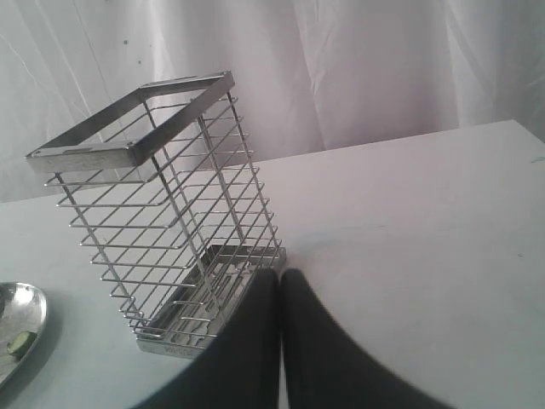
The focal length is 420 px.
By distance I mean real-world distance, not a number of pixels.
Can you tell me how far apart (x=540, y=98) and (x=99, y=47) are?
2.656ft

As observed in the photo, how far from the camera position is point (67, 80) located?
89.1cm

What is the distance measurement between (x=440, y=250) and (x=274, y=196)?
0.25 meters

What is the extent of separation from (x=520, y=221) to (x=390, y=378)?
0.44 metres

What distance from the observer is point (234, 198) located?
61.3cm

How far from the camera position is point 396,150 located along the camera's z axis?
2.145ft

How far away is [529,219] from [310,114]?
18.23 inches

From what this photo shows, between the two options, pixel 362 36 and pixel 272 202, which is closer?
pixel 272 202

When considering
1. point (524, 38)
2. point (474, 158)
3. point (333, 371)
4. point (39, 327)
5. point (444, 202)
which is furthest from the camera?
point (524, 38)

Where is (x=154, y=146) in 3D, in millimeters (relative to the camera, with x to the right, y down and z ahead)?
(-76, -27, 274)

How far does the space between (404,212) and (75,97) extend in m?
0.74

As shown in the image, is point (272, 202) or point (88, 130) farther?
point (272, 202)

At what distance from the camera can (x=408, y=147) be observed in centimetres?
65.1

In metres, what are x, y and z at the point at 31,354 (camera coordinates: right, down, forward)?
(-0.240, 0.167, 0.424)

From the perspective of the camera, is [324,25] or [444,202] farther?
[324,25]

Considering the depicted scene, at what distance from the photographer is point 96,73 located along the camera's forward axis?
0.87 meters

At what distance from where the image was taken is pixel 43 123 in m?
0.96

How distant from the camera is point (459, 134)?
0.66 m

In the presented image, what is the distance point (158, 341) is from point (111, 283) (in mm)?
149

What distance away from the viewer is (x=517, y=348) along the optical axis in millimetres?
311

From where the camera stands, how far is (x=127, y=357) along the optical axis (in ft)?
1.29

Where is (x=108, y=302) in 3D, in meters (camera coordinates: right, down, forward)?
(-0.182, 0.129, 0.473)

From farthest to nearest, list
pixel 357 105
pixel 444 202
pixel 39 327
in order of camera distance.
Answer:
pixel 357 105 > pixel 444 202 > pixel 39 327
